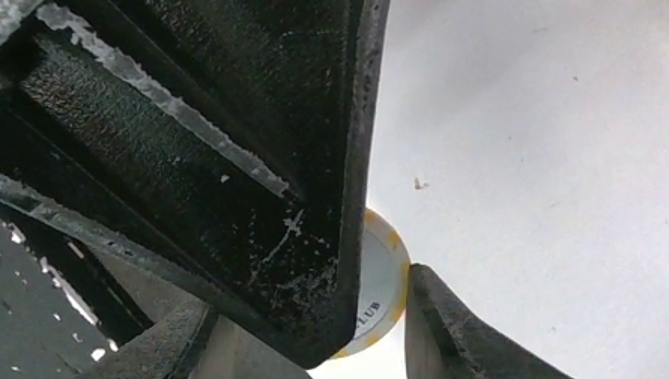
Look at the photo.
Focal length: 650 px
Not the pixel distance, the real one: how far is the spot at (370,75) from the spot at (257,23)? I need it in inches.
Answer: 0.7 inches
Distance of the spot at (659,68) from camera < 20 inches?
Answer: yes
Depth reading at the spot at (257,23)? I need it in inches.
Answer: 3.4 inches
